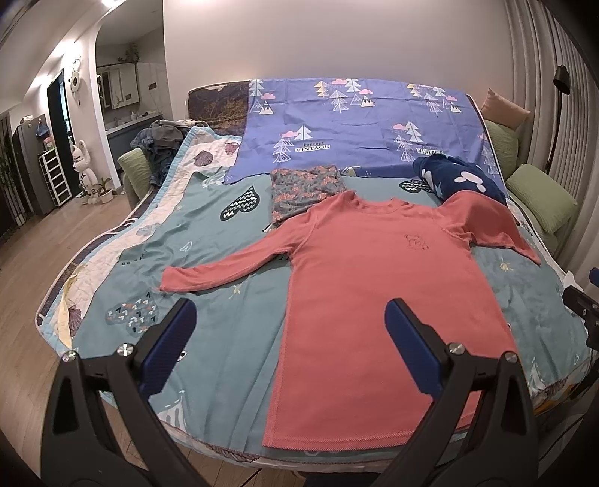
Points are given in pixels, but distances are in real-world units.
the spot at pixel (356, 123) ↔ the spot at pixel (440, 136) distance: 46 centimeters
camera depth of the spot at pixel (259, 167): 103 centimeters
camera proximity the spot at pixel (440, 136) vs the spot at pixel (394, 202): the spot at pixel (394, 202)
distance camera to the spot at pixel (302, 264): 42 centimeters
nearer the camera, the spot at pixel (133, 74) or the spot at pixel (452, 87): the spot at pixel (452, 87)
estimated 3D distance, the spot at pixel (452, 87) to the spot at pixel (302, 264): 155 centimeters
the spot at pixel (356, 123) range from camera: 104 centimeters
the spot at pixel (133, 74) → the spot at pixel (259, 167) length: 312 centimeters
